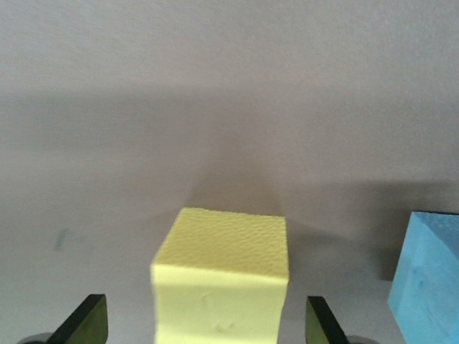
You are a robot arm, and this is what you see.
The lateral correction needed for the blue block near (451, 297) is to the right.
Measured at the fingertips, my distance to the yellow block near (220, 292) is 1.0 inches.
